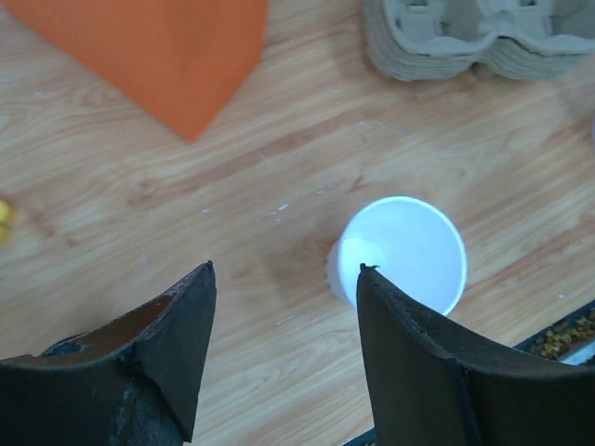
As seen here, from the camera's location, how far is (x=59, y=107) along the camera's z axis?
0.355m

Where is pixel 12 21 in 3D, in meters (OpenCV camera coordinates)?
(-0.262, -0.185, 0.361)

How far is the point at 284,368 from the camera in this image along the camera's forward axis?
1.140 ft

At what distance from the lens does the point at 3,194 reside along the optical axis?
33.5 cm

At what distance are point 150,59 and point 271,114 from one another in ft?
0.495

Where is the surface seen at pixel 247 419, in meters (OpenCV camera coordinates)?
(-0.042, 0.166, 0.336)

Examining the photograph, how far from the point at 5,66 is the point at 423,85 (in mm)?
397

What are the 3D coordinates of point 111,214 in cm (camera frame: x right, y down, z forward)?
(-16.3, -0.8, 34.7)

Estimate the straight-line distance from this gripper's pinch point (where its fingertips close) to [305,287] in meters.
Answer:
0.216

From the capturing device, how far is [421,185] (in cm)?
39.6

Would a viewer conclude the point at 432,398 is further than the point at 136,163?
No

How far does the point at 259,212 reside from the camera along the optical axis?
367 mm

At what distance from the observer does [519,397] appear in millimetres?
47

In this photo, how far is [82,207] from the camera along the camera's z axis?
0.344m

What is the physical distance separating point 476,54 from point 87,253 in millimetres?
368

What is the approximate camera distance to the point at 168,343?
0.086m

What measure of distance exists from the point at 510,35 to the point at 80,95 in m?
0.379

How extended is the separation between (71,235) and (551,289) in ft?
1.488

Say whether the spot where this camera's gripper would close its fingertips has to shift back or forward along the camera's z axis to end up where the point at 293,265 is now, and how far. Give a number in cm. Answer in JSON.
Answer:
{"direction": "forward", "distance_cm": 21.4}

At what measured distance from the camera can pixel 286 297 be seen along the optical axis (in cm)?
35.8

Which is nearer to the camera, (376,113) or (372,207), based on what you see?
(372,207)

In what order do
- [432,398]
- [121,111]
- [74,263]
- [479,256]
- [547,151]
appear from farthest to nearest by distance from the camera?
[547,151] → [479,256] → [121,111] → [74,263] → [432,398]

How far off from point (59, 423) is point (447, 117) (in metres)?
0.428

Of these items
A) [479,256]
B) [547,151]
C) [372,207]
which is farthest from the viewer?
[547,151]

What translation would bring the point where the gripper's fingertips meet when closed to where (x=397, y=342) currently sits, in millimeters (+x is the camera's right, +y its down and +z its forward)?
(27, 8, -57)

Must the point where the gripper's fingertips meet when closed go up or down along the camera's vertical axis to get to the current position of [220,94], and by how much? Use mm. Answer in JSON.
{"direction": "up", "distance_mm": 131}

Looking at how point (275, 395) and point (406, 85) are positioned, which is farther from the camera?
point (406, 85)
